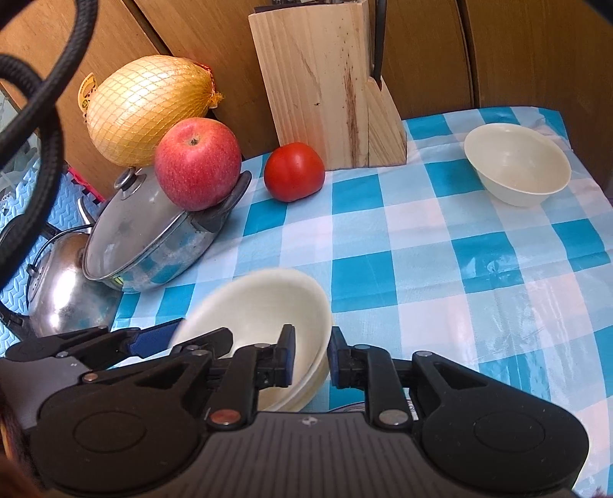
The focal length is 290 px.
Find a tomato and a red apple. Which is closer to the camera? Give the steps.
Tomato: at (294, 172), depth: about 30.3 cm
Red apple: at (196, 161), depth: about 21.5 cm
Depths: 21.5 < 30.3
Closer to the camera: red apple
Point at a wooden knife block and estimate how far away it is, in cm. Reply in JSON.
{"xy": [326, 101], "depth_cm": 27.0}
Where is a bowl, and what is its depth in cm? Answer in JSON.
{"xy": [518, 163], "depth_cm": 23.6}
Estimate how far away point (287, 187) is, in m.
0.313
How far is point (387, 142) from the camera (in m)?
0.295
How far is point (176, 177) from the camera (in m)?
0.217
